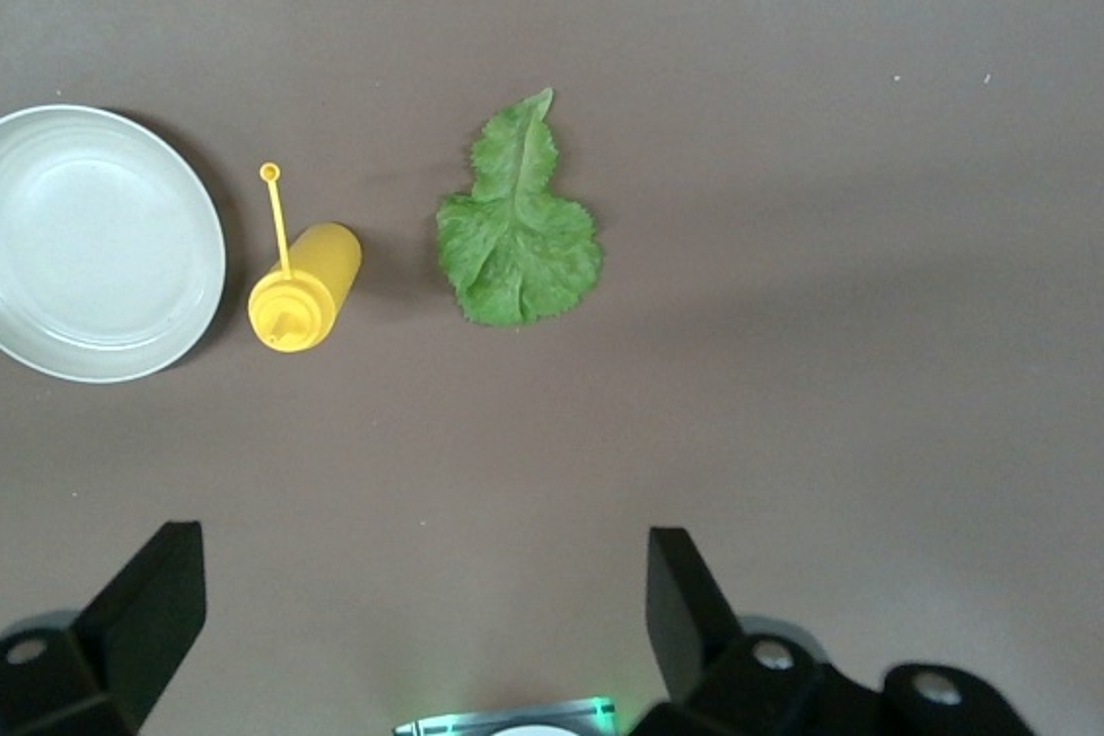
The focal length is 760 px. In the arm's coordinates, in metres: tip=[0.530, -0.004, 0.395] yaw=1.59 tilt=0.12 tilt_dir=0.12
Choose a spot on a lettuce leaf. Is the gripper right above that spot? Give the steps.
Lettuce leaf: pixel (517, 216)
Going straight down, the gripper lands at: (454, 232)
Gap right in the image ≈ 0.044 m
Gap up in the image ≈ 0.010 m
Image right, in the arm's axes = (cos(yaw), sin(yaw)) = (cos(1.59), sin(1.59)) = (-0.019, 1.000)
Image up, in the arm's axes = (-sin(yaw), cos(yaw)) = (-1.000, -0.019)
Move = gap right * image right + gap up * image up = 0.044 * (-0.019, 1.000) + 0.010 * (-1.000, -0.019) = (-0.011, 0.044) m
New position = tip + move = (0.530, -0.004) + (-0.011, 0.044) = (0.519, 0.040) m
Length of the move = sqrt((-0.011)^2 + 0.044^2) = 0.045 m
Lined up (within 0.02 m)? 0.045 >= 0.02, so no
